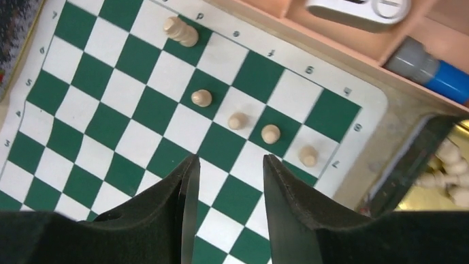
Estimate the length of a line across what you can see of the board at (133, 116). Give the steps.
Real size ≈ 33.5 cm
Endpoints: (20, 74), (334, 192)
Size in pixels = sqrt((334 - 20)^2 + (192 - 74)^2) = 335 px
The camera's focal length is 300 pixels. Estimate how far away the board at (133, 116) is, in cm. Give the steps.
Depth = focal length * real size / size in pixels = 300 * 33.5 / 335 = 30.0 cm
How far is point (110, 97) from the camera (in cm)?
29.2
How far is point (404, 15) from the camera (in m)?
0.20
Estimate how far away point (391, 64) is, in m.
0.22
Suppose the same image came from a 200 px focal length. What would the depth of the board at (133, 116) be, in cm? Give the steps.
Depth = focal length * real size / size in pixels = 200 * 33.5 / 335 = 20.0 cm
